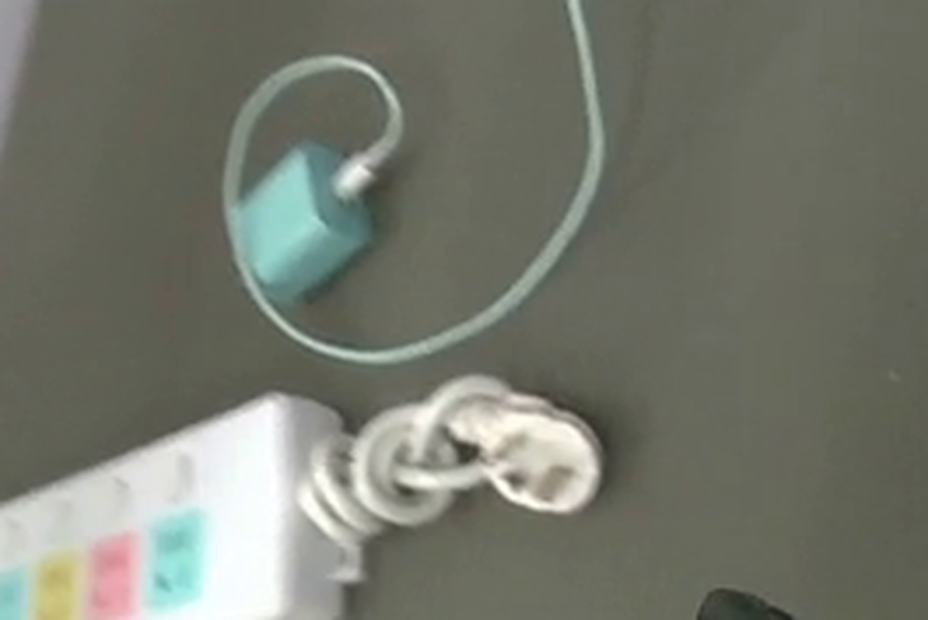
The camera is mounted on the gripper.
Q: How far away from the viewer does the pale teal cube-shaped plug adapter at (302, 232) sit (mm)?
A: The pale teal cube-shaped plug adapter at (302, 232) sits about 489 millimeters away.
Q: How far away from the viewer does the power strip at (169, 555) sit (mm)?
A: The power strip at (169, 555) sits about 502 millimeters away.
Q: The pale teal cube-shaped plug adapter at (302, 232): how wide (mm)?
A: 44 millimeters or so.
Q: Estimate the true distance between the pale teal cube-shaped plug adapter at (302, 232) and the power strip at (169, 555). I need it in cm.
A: Estimated: 12.6 centimeters.
